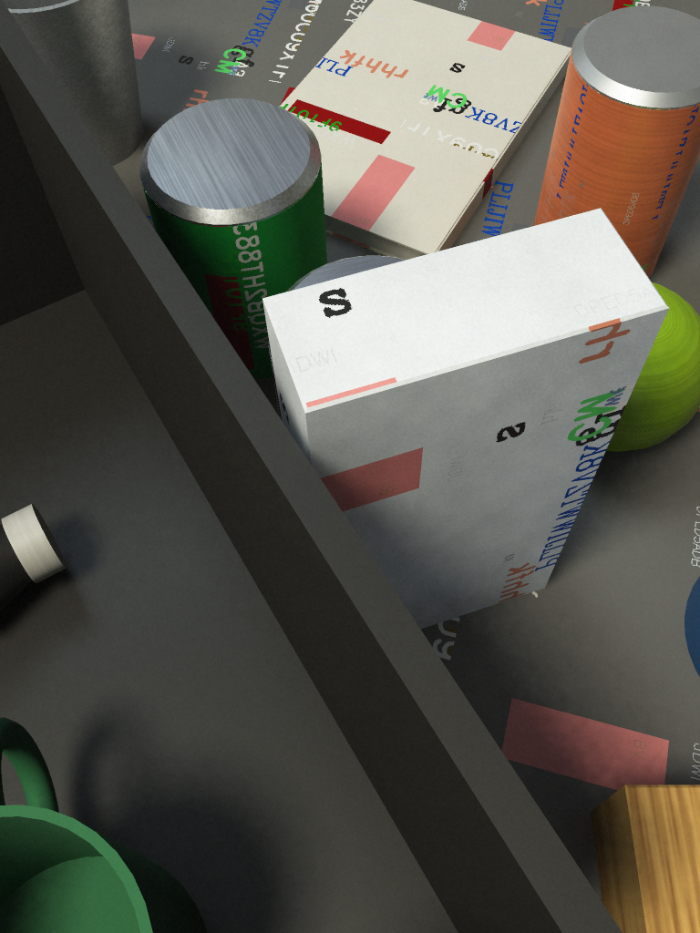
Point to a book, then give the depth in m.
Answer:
[420, 120], 0.505 m

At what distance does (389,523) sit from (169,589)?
0.142 meters

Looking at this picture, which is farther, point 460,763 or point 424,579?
point 424,579

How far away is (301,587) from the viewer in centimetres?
25.4

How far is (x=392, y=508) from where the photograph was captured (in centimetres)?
26.1

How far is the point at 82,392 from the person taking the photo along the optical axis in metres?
0.427

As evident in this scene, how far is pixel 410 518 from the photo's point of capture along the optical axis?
0.890 ft

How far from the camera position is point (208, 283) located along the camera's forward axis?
371mm

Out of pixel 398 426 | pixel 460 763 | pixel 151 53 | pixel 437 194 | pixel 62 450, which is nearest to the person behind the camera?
pixel 460 763

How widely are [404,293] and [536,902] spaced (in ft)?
0.456

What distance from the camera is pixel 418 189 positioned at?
477mm

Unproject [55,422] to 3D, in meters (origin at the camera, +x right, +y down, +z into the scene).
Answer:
(-0.141, -0.021, 0.418)

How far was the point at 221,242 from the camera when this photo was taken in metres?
0.348

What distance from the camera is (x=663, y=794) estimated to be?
281mm

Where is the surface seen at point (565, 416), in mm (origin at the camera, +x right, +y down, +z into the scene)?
(61, -14, 248)

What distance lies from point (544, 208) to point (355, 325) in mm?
251

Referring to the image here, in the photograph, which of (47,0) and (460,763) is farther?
(47,0)

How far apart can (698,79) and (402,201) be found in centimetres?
16.5

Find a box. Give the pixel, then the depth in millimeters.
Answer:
(467, 401), 223 millimeters
